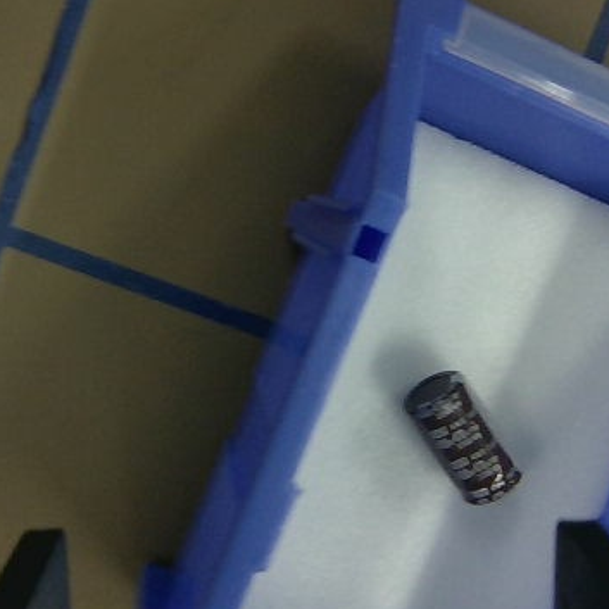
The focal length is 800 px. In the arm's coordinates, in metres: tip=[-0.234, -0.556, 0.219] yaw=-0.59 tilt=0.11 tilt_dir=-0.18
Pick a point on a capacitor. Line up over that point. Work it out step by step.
Capacitor: at (463, 437)
Where the gripper would land: (225, 345)
Gap right in the image: about 0.108 m
Gap up in the image: about -0.042 m
Image right, in the arm's axes = (cos(yaw), sin(yaw)) = (cos(-0.59), sin(-0.59)) = (0.831, -0.556)
Image up, in the arm's axes = (-sin(yaw), cos(yaw)) = (0.556, 0.831)
Move = gap right * image right + gap up * image up = 0.108 * (0.831, -0.556) + (-0.042) * (0.556, 0.831) = (0.066, -0.095) m
New position = tip + move = (-0.234, -0.556) + (0.066, -0.095) = (-0.168, -0.651) m
Length of the move = sqrt(0.066^2 + (-0.095)^2) = 0.116 m
Lined up to begin with (within 0.02 m)? 0.116 >= 0.02, so no
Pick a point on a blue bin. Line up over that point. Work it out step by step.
Blue bin: at (352, 285)
Where the gripper would land: (225, 345)
Gap right in the image: about 0.033 m
Gap up in the image: about 0.041 m
Image right, in the arm's axes = (cos(yaw), sin(yaw)) = (cos(-0.59), sin(-0.59)) = (0.831, -0.556)
Image up, in the arm's axes = (-sin(yaw), cos(yaw)) = (0.556, 0.831)
Move = gap right * image right + gap up * image up = 0.033 * (0.831, -0.556) + 0.041 * (0.556, 0.831) = (0.050, 0.016) m
New position = tip + move = (-0.234, -0.556) + (0.050, 0.016) = (-0.184, -0.540) m
Length of the move = sqrt(0.050^2 + 0.016^2) = 0.052 m
Lined up to begin with (within 0.02 m)? 0.052 >= 0.02, so no
